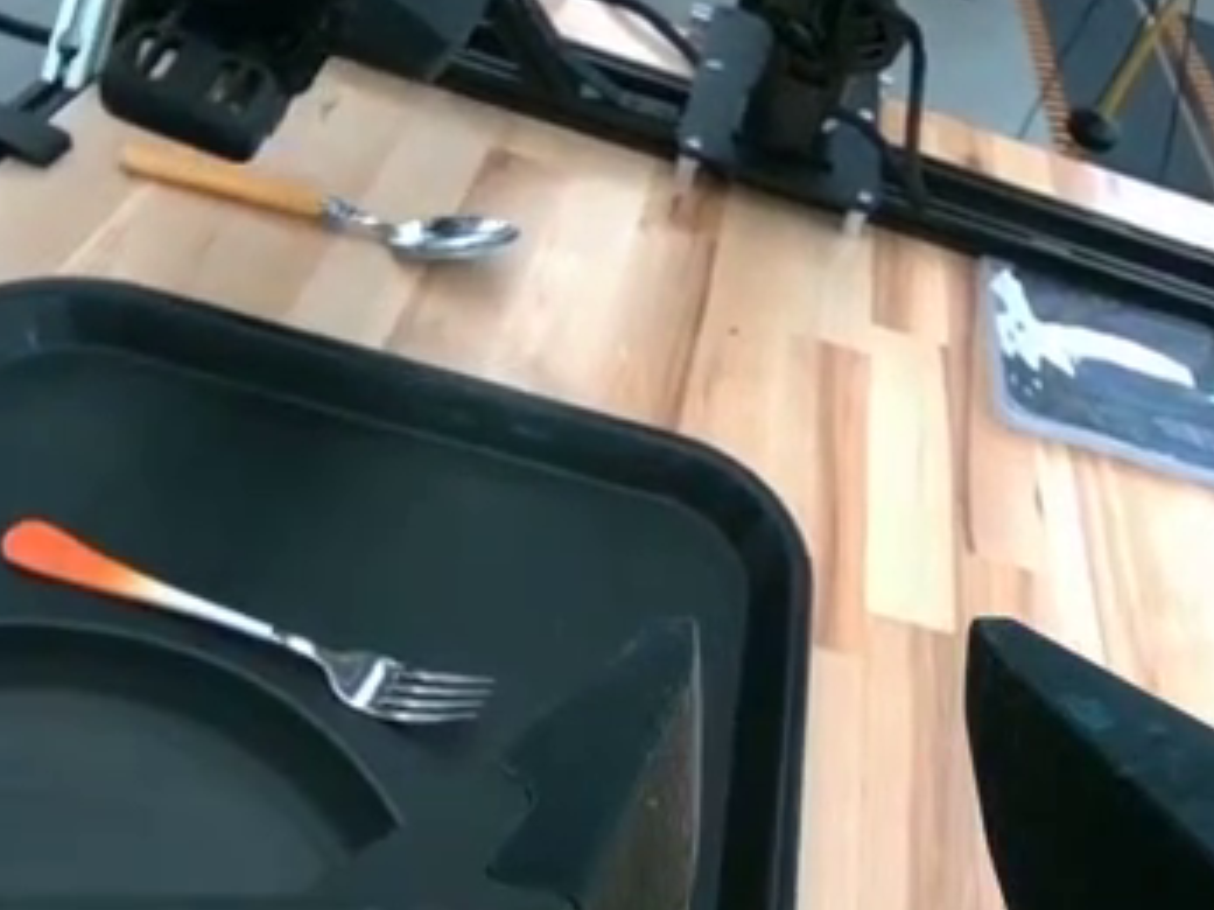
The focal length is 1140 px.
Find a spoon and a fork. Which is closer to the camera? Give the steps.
Spoon: pixel (456, 236), depth ≈ 55.4 cm
Fork: pixel (411, 698), depth ≈ 38.5 cm
Depths: 38.5 < 55.4
Closer to the camera: fork
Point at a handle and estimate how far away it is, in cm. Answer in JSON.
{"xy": [253, 190], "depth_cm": 54.7}
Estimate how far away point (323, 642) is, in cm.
39.1
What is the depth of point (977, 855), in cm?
41.1
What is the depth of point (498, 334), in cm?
53.2
